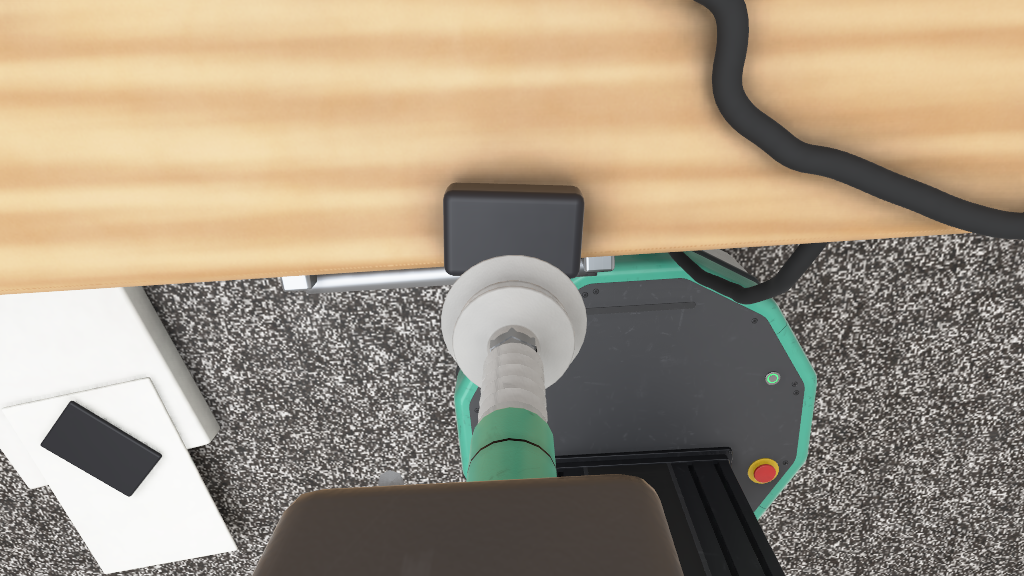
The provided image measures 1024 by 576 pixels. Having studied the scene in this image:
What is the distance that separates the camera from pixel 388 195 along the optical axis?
32.5 cm

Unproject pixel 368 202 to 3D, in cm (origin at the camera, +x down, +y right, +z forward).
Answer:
(-4.5, -7.6, 32.6)

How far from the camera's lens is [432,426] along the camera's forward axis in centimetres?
123.2

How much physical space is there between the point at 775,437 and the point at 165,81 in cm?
91.7

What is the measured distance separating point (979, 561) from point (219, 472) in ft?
5.42

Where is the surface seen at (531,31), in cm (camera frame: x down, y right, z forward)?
(-12.3, 0.9, 29.5)

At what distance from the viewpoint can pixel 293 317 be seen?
1144 mm

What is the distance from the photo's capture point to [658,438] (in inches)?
37.09

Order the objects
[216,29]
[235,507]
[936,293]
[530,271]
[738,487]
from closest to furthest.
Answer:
[530,271]
[216,29]
[738,487]
[936,293]
[235,507]

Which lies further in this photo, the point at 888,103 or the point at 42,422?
the point at 42,422

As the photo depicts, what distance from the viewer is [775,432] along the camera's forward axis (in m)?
0.94

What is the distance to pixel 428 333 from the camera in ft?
3.79

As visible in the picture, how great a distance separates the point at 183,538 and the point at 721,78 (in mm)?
1384

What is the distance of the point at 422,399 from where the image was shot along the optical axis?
120.9cm

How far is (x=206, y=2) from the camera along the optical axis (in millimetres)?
291

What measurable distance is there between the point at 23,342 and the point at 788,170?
1296mm

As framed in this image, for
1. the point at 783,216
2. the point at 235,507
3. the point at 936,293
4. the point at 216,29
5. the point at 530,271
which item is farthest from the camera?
the point at 235,507

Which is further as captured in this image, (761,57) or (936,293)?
(936,293)

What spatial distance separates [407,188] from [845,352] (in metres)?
1.10

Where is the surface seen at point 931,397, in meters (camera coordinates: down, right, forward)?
(0.213, 0.818, 1.201)

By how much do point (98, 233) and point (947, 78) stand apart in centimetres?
44.4

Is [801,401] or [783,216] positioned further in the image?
[801,401]

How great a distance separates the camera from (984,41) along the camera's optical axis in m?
0.29
